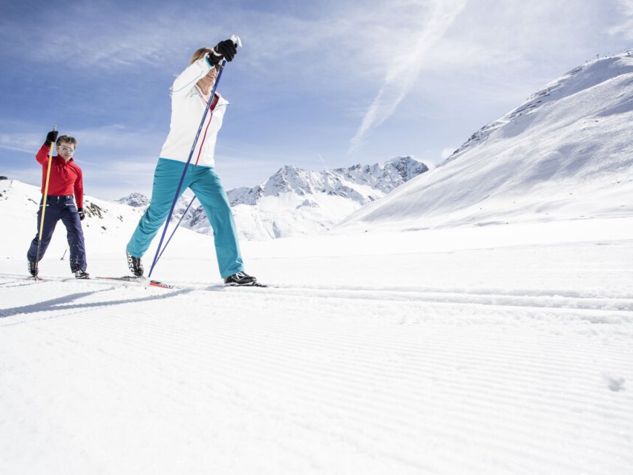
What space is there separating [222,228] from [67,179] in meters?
2.92

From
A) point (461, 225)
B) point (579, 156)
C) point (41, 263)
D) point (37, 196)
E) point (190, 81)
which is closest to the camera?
point (190, 81)

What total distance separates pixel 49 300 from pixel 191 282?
1178mm

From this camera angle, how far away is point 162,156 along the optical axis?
3.39 meters

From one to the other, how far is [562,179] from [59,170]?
86619mm

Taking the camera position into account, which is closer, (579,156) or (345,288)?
(345,288)

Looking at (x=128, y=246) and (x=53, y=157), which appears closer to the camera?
(x=128, y=246)

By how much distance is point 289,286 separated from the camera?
9.74 ft

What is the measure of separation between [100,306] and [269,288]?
1.26 metres

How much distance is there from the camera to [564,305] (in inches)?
71.1

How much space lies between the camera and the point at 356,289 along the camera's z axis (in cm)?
260

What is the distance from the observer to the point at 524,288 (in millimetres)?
2233

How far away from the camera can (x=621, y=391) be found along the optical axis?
1.00 m

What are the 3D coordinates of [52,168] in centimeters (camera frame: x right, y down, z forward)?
(-357, -93, 456)

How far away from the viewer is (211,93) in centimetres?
332

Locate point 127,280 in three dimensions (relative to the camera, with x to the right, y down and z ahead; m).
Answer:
(-2.04, 0.46, 3.65)

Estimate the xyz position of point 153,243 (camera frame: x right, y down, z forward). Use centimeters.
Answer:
(-875, 34, 1810)

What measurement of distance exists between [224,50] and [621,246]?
15.2ft

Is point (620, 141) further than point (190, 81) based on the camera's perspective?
Yes

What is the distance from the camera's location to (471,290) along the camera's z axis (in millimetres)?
2264

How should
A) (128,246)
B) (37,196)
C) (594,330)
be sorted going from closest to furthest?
(594,330) < (128,246) < (37,196)

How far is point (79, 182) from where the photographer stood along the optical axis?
16.7 feet

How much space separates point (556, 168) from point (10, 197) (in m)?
91.4
